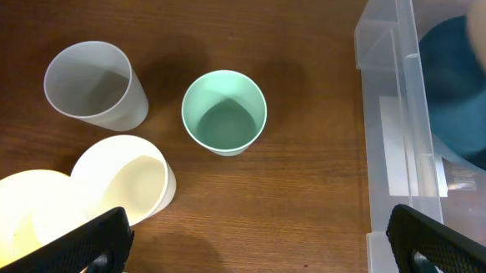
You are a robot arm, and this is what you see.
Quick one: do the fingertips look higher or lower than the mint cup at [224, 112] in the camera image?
Lower

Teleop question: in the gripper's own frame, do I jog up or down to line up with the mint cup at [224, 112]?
down

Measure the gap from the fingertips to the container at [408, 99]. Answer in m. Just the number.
0.181

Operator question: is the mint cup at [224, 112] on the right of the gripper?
No

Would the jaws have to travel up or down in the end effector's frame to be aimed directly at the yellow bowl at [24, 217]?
down

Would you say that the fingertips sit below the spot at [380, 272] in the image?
No

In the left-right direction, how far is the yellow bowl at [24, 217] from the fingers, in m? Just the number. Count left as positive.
0.248

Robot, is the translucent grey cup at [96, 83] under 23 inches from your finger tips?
Yes

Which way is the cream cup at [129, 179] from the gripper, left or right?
left

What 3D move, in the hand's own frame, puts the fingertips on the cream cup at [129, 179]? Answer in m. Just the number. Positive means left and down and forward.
[0.147, 0.113, 0.171]

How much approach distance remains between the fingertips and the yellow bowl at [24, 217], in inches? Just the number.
5.4

